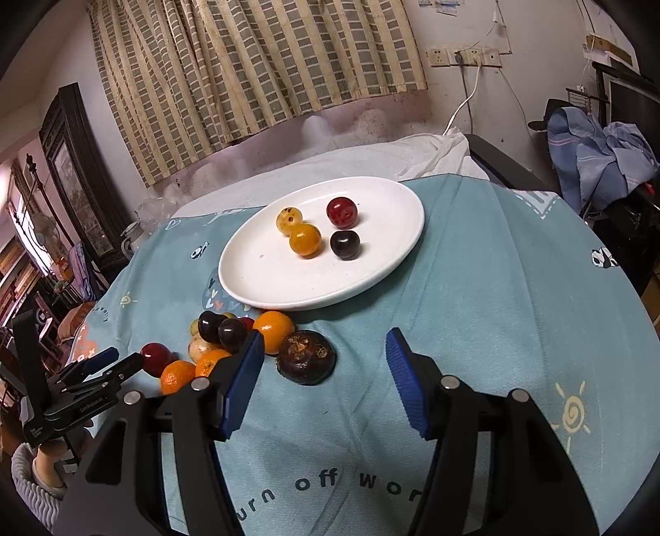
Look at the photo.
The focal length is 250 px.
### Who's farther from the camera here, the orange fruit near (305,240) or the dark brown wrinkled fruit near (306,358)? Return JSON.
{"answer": "orange fruit"}

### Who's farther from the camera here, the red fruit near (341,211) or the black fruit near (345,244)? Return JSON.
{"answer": "red fruit"}

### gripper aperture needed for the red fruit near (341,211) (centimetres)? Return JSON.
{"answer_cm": 4.1}

